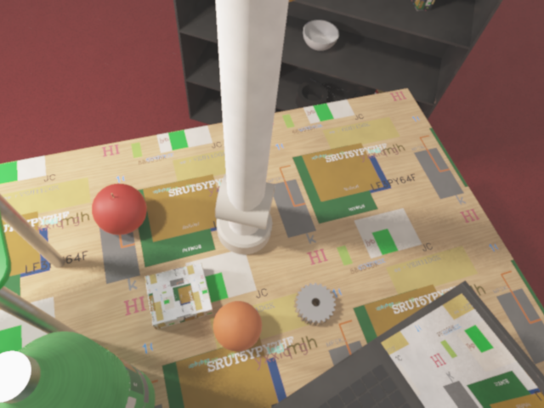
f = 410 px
> Find the distance between the bottle at (65, 376) and the camera.
The distance between the camera and the bottle at (65, 376) comes out to 11.7 inches.
> distance the bottle at (65, 376) and the box at (178, 296)
The bottle at (65, 376) and the box at (178, 296) are 11.1 inches apart.
> Estimate depth: the gear at (320, 299).
The camera sees the gear at (320, 299) at a depth of 23.5 inches.
> The box at (178, 296) and the surface at (136, 407): which is further from the camera?
Of the box at (178, 296) and the surface at (136, 407), the camera is farther from the box at (178, 296).
